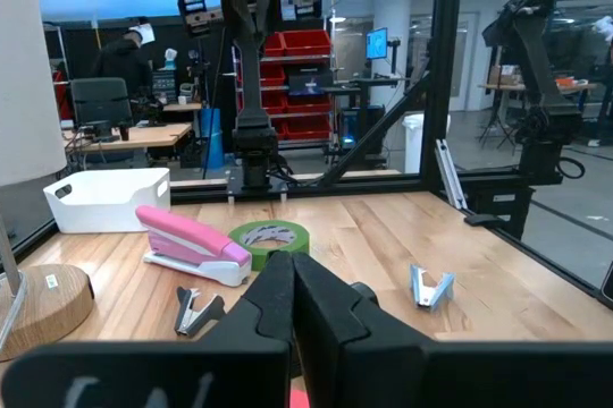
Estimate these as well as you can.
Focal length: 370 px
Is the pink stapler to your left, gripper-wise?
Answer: yes
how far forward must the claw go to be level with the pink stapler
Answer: around 32.9 cm
